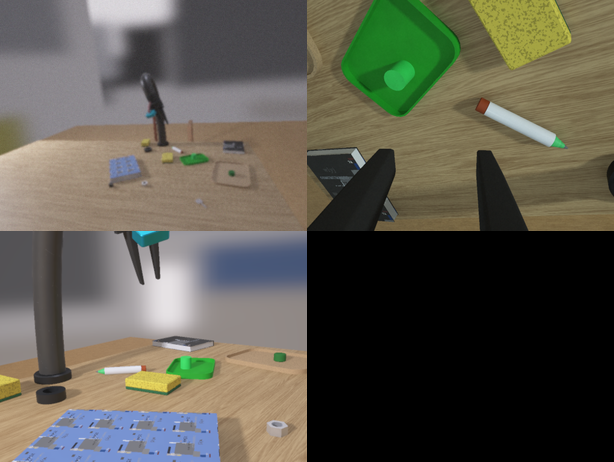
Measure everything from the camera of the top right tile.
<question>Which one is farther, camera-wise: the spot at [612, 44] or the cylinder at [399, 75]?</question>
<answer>the cylinder at [399, 75]</answer>
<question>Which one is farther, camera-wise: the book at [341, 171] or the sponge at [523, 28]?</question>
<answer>the book</answer>
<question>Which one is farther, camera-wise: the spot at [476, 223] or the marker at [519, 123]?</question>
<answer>the spot at [476, 223]</answer>
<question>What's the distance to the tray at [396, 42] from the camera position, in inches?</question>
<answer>~13.6 inches</answer>
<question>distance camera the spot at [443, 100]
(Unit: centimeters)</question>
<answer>~37.8 centimeters</answer>
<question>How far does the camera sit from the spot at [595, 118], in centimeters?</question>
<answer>~32.9 centimeters</answer>
